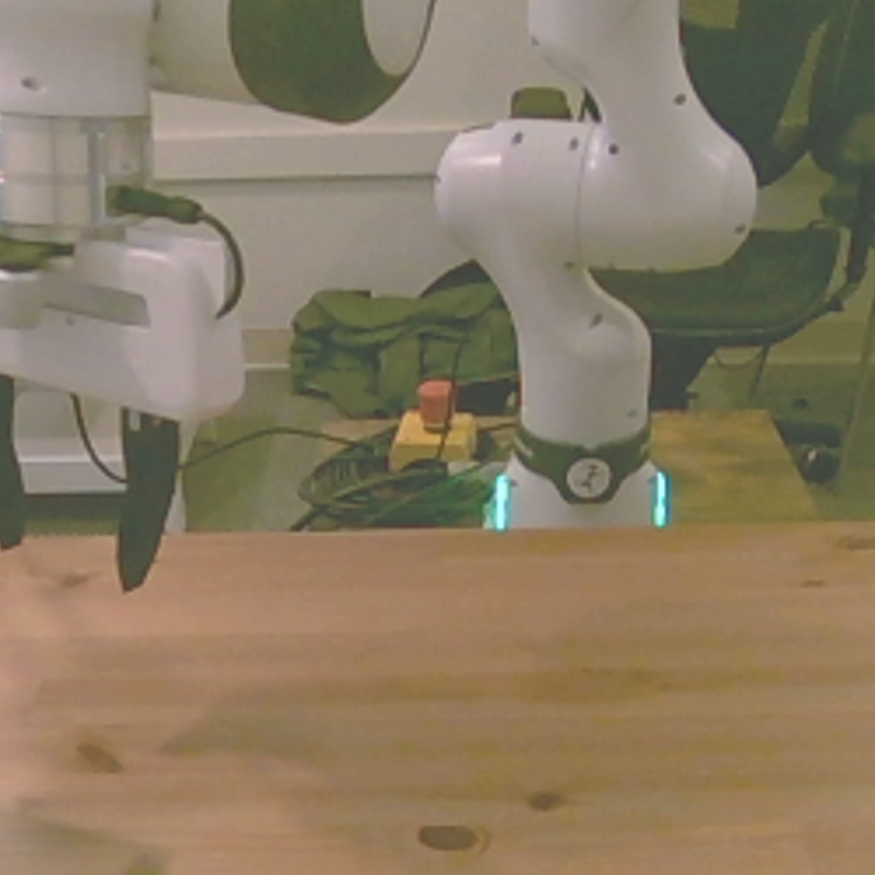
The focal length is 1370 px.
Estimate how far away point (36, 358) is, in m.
0.648
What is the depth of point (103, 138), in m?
0.590
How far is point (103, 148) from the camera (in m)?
0.592
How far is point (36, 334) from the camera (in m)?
0.643
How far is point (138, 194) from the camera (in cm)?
60.3
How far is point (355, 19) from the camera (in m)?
0.584
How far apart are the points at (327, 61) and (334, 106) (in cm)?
2.6
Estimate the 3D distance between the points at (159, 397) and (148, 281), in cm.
5.1
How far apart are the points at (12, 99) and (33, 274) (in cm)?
8.4
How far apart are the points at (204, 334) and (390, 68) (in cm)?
14.6
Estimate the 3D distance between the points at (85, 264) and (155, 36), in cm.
11.2
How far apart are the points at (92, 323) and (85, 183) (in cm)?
6.1
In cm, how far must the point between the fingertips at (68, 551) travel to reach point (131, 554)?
5.2
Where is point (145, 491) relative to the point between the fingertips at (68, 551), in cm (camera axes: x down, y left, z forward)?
-2.6, -4.8, -4.9
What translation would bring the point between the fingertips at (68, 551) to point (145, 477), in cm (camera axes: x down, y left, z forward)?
-3.2, -4.9, -5.4
